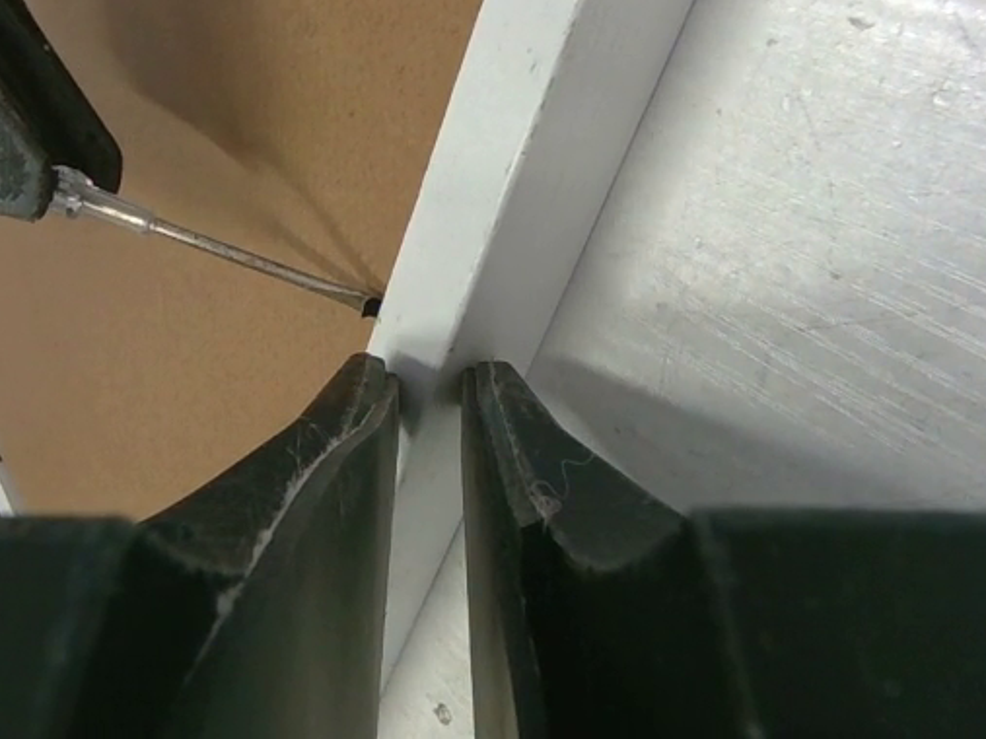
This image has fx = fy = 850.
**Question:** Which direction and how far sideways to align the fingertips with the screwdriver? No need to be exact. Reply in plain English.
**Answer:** 7cm left, roughly.

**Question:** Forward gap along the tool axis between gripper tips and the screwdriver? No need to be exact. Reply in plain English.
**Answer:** Estimated 4cm.

